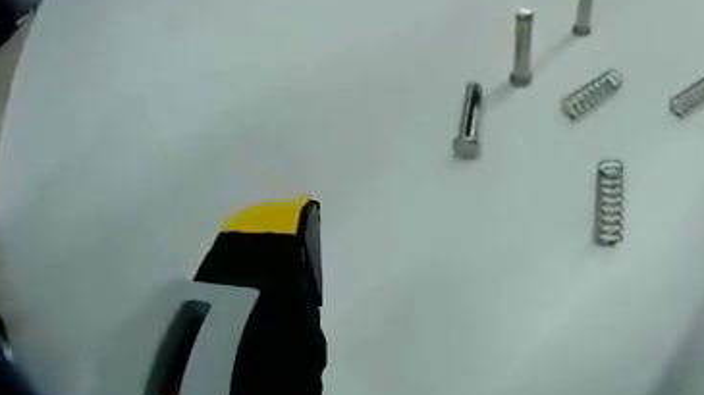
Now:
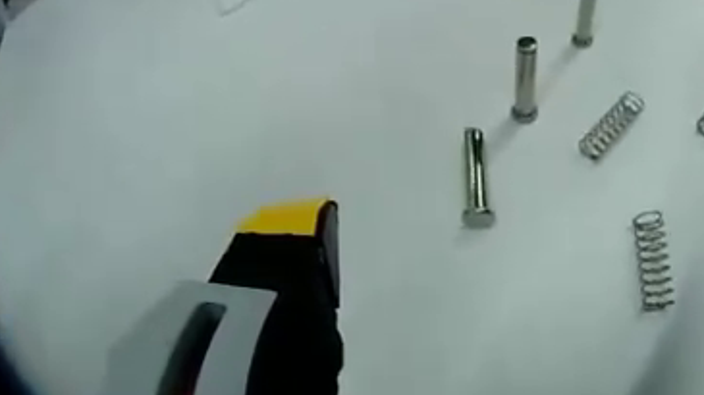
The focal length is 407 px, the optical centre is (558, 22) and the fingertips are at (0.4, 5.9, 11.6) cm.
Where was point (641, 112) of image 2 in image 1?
[620, 87]
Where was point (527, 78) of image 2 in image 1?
[524, 48]
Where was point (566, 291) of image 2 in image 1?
[530, 217]
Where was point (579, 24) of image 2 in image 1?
[579, 16]
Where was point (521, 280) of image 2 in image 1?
[494, 202]
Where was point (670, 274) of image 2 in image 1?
[622, 215]
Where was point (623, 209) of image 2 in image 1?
[592, 160]
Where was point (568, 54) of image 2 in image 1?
[567, 40]
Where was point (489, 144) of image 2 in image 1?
[486, 98]
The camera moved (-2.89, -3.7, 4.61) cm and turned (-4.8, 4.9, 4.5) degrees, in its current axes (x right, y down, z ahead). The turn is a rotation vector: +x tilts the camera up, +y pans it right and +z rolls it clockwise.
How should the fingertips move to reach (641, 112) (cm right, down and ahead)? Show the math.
Same point in image 1: (620, 87)
Lens distortion: small
With the camera's turn undone = (620, 87) rotated by (4.8, -4.9, -4.5) degrees = (588, 48)
Shift in y = 48 − 112 = -64 px
Pixels from centre = 48 − 22 = 26 px
Depth = (focal length × move down − pixels from centre × move ahead) ÷ shift = (407 × (-3.7) − 26 × 4.61) ÷ (-64) = (-1505.9 − 119.86) ÷ (-64) = -1625.76 ÷ (-64) = 25.4 cm
Right of the camera ≈ 5.3 cm
Down from the camera ≈ 5.9 cm
Offset = (right, down, depth) − fingertips = (5.3, 5.9, 25.4) − (0.4, 5.9, 11.6) = (4.9, 0.0, 13.8) cm
Between the fingers? no
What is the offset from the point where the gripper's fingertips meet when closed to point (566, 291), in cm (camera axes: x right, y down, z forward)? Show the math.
Same point in image 1: (530, 217)
Lens distortion: too large to triangulate
Depth by eye ≈ 16.0 cm
Right of the camera ≈ 0.3 cm
Down from the camera ≈ 12.6 cm
Offset = (right, down, depth) − fingertips = (0.3, 12.6, 16.0) − (0.4, 5.9, 11.6) = (-0.1, 6.7, 4.4) cm
Between the fingers? no
